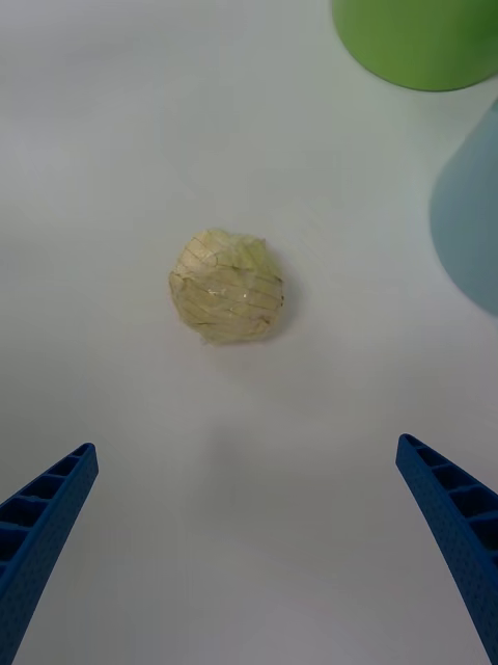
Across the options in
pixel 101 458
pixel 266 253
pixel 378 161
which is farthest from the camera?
pixel 378 161

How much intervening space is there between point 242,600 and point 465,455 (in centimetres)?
16.5

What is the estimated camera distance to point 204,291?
0.21m

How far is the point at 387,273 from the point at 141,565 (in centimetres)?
24.6

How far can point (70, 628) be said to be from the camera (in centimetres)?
24.2

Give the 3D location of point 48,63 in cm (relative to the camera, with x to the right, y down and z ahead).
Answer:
(-15.2, -21.0, 31.2)

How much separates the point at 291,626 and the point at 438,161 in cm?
32.4

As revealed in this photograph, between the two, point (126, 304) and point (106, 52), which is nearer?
point (126, 304)

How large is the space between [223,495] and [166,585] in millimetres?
63

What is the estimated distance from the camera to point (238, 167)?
0.963 feet

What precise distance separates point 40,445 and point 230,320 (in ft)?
0.50

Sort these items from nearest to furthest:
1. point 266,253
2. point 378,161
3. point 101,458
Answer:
point 266,253
point 101,458
point 378,161

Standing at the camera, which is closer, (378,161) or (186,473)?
(186,473)

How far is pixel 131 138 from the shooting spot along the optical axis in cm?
29.9

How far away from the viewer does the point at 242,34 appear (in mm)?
314

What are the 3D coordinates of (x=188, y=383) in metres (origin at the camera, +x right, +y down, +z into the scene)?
(-0.037, 0.031, 0.267)

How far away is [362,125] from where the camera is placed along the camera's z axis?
11.75 inches

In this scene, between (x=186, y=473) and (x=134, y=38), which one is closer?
(x=186, y=473)

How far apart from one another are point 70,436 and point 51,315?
0.08 meters

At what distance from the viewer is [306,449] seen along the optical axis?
0.849ft

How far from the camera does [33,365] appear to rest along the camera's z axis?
0.27 metres

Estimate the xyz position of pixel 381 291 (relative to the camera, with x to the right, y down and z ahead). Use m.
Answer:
(0.092, -0.030, 0.276)

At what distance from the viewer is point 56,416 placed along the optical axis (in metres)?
0.27
